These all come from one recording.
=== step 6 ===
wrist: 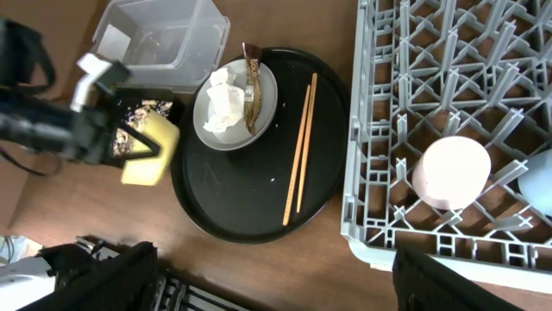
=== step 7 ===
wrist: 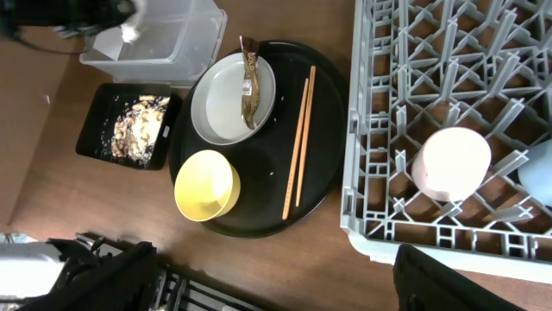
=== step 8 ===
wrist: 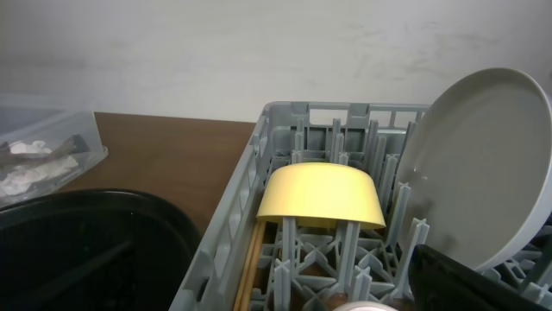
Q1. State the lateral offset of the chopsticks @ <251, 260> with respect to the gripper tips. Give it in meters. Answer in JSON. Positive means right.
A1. {"right_m": -0.023}

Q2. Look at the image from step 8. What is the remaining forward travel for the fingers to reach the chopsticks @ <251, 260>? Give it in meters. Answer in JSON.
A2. {"value_m": 0.141}

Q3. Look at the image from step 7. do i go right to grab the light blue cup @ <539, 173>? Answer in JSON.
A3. {"value": true}

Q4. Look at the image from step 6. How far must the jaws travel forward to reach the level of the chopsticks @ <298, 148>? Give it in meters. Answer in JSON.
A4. {"value_m": 0.356}

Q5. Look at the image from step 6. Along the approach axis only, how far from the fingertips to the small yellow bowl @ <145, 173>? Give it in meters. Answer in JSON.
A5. {"value_m": 0.303}

